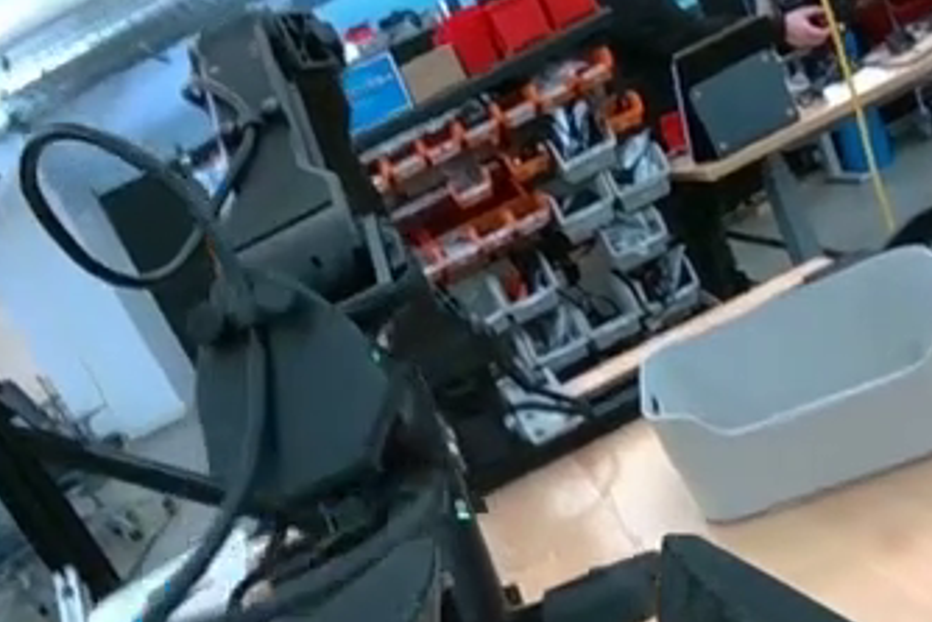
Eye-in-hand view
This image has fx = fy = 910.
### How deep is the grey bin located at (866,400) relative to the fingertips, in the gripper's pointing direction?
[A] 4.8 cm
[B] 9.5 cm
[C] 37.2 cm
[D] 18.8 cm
C

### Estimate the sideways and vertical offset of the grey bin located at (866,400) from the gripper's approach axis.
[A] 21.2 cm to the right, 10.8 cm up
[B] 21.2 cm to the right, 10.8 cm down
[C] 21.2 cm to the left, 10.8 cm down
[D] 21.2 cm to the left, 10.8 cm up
B

